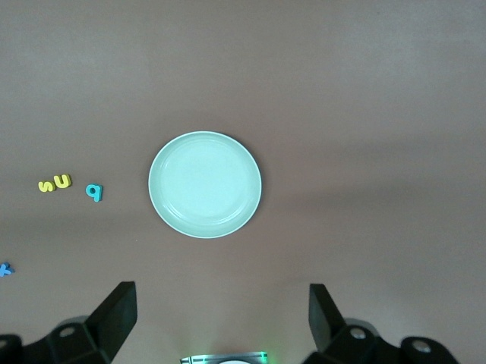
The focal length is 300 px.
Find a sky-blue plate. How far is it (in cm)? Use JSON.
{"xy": [205, 178], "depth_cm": 53.5}
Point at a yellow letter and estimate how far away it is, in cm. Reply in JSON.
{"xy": [66, 180], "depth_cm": 52.4}
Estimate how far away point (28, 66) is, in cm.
47.0
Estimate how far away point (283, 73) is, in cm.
48.5
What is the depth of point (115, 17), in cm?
45.3
